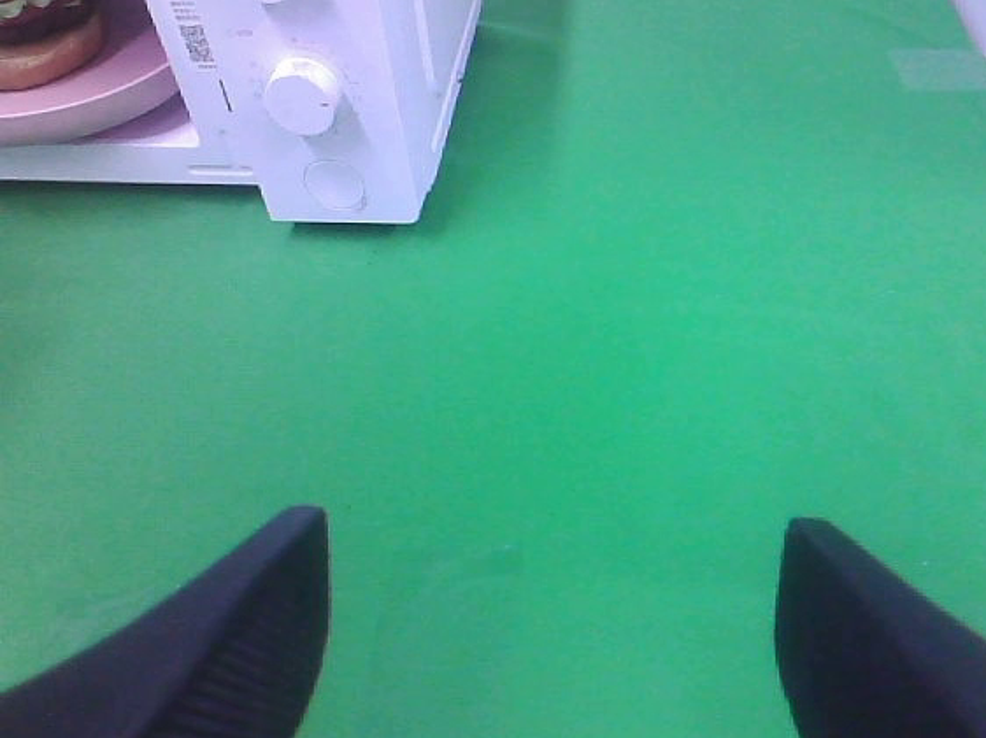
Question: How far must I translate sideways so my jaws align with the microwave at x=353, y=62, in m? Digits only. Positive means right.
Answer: -0.098

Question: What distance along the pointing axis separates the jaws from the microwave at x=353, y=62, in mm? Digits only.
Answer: 369

